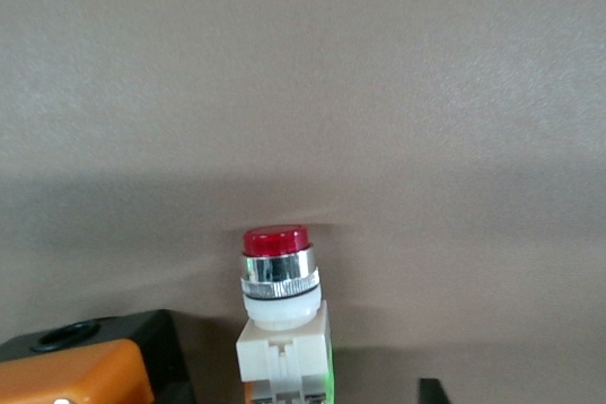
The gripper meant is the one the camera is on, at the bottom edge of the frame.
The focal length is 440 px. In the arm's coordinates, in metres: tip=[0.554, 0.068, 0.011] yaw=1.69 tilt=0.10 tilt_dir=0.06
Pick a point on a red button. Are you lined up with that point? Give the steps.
Red button: pixel (277, 240)
Going straight down, the gripper lands at: (306, 394)
Error right in the image ≈ -0.008 m
Error up in the image ≈ 0.059 m
Image right, in the arm's axes = (cos(yaw), sin(yaw)) = (cos(1.69), sin(1.69)) = (-0.119, 0.993)
Image up, in the arm's axes = (-sin(yaw), cos(yaw)) = (-0.993, -0.119)
Move = error right × image right + error up × image up = -0.008 × (-0.119, 0.993) + 0.059 × (-0.993, -0.119) = (-0.058, -0.015) m
New position = tip + move = (0.554, 0.068) + (-0.058, -0.015) = (0.496, 0.053) m
Distance to move = √((-0.058)² + (-0.015)²) = 0.060 m
Lined up (within 0.02 m)? 0.060 ≥ 0.02, so no
